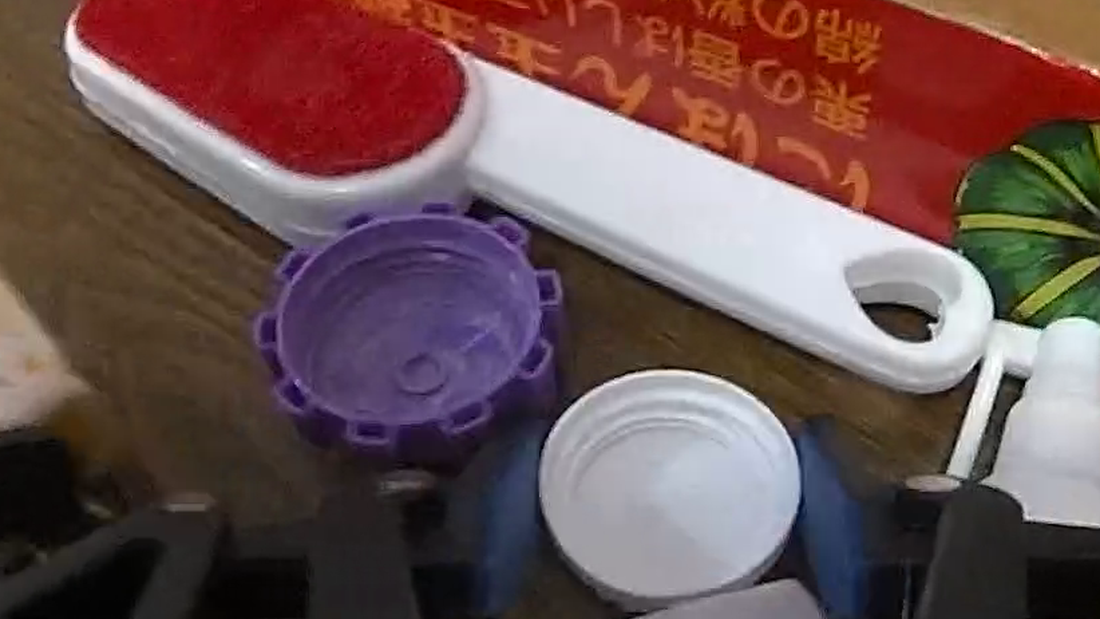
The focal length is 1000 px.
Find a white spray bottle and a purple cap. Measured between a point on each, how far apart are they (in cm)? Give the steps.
White spray bottle: pixel (1064, 418), depth: about 15.4 cm
Purple cap: pixel (408, 338), depth: about 17.2 cm
Offset in the image plane: about 11.2 cm
Depth offset = 17.2 - 15.4 = 1.8 cm
Distance = sqrt(offset in the image plane^2 + depth offset^2) = sqrt(11.2^2 + 1.8^2) = 11.3 cm
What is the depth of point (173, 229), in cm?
21.1
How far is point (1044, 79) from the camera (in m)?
0.146
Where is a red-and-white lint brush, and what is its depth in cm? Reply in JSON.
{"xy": [428, 97], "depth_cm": 20.1}
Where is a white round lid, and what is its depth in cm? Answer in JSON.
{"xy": [669, 492], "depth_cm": 13.5}
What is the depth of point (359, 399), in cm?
16.3
